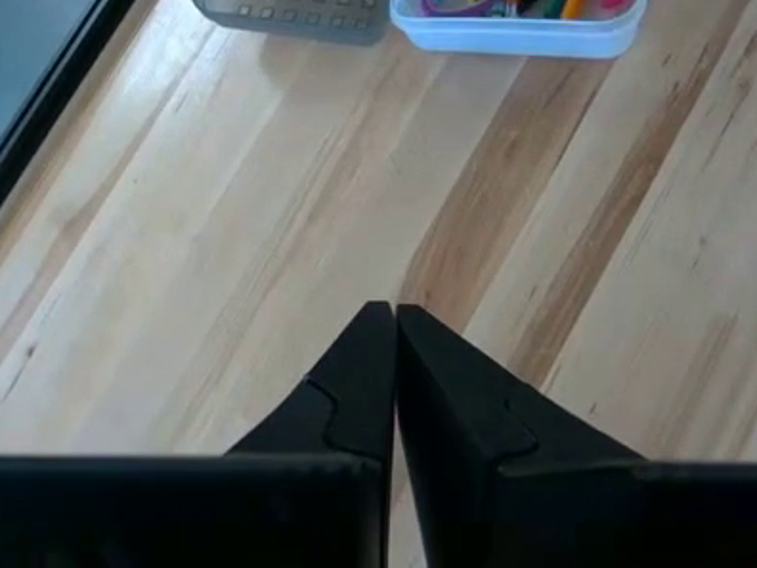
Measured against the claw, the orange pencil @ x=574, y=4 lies right.
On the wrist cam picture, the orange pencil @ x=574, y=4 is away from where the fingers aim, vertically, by 5.6 centimeters up.
